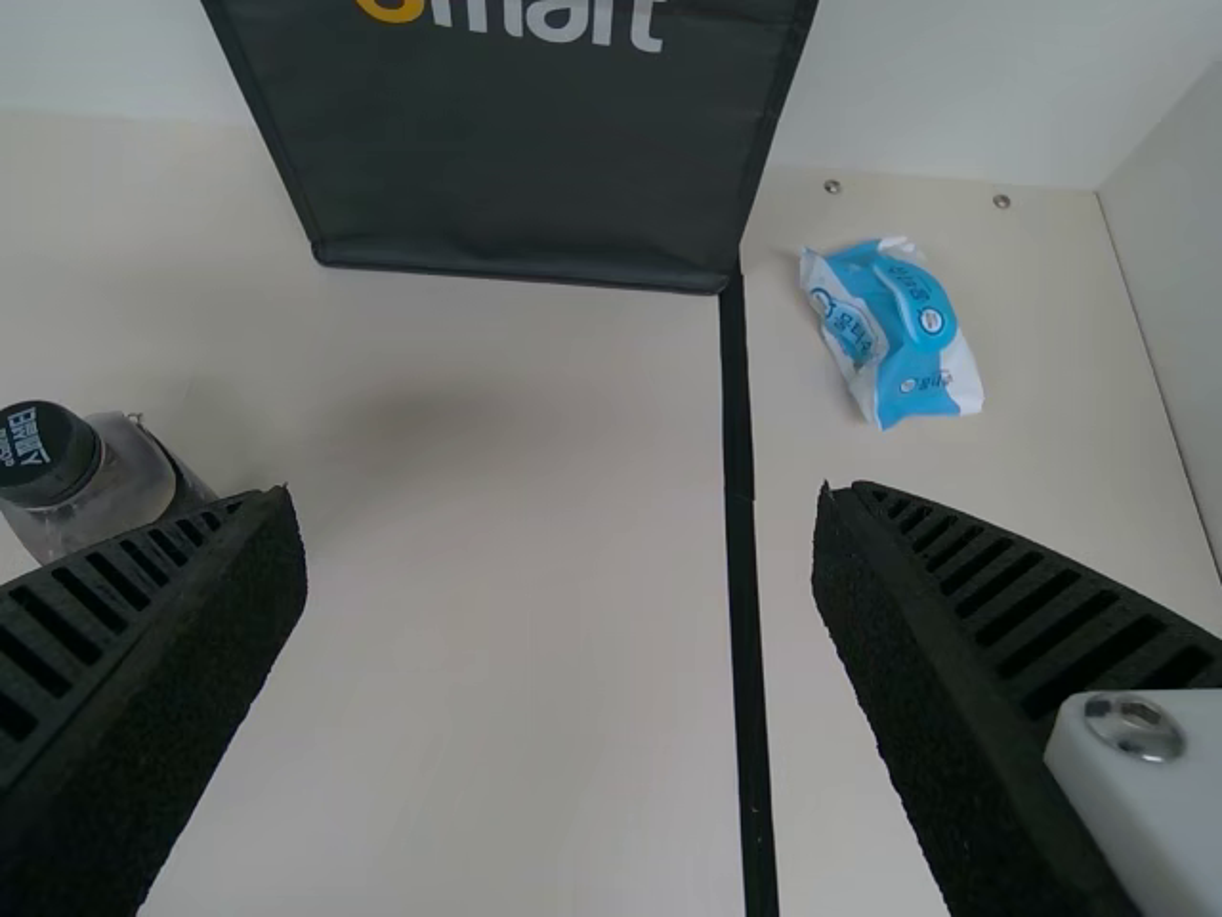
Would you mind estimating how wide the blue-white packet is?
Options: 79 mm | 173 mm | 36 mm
79 mm
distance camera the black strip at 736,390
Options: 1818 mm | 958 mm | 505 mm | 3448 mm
505 mm
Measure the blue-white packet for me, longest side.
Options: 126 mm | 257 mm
126 mm
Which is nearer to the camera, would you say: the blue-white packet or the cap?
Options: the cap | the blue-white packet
the cap
